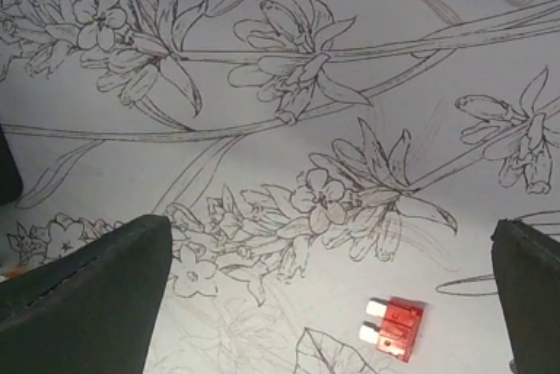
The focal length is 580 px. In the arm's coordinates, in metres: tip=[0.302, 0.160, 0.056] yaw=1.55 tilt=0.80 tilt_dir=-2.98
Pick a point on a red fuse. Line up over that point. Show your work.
Red fuse: at (401, 319)
Going straight down, the gripper lands at: (349, 202)
Offset right in the image ≈ 0.018 m
Offset up in the image ≈ -0.039 m
Image right, in the arm's axes = (cos(yaw), sin(yaw)) = (cos(1.55), sin(1.55)) = (0.021, 1.000)
Image up, in the arm's axes = (-sin(yaw), cos(yaw)) = (-1.000, 0.021)
Move = offset right · image right + offset up · image up = 0.018 · (0.021, 1.000) + (-0.039) · (-1.000, 0.021) = (0.039, 0.017) m
Target = tip + move = (0.302, 0.160) + (0.039, 0.017) = (0.341, 0.177) m
Length of the move = √(0.039² + 0.017²) = 0.043 m
Lined up to begin with (within 0.02 m)? 0.043 ≥ 0.02, so no
